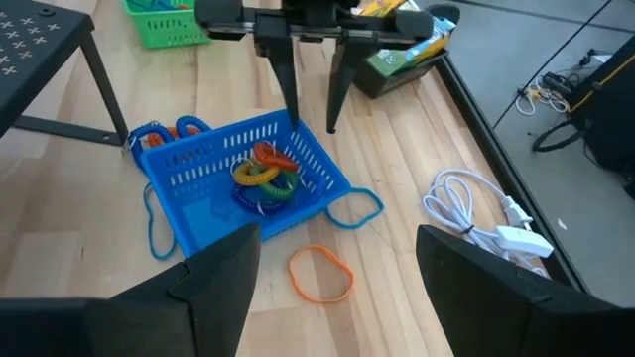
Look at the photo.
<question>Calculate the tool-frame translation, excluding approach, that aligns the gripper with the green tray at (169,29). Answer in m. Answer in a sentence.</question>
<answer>The alignment correction needed for the green tray at (169,29) in the end effector's frame is 0.195 m left and 0.092 m up.</answer>
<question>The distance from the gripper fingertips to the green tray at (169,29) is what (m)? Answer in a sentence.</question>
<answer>Measured at the fingertips, my distance to the green tray at (169,29) is 0.410 m.</answer>
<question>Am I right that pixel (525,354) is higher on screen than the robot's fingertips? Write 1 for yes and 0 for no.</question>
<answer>0.</answer>
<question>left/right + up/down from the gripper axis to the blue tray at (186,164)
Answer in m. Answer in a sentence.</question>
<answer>In the gripper's frame, pointing the fingers straight at the blue tray at (186,164) calls for a shift of 0.131 m left and 0.035 m down.</answer>
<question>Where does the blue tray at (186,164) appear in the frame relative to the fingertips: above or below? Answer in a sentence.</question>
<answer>The blue tray at (186,164) appears above the fingertips in the frame.</answer>
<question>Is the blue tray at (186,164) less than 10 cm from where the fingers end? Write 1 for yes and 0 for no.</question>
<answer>0</answer>
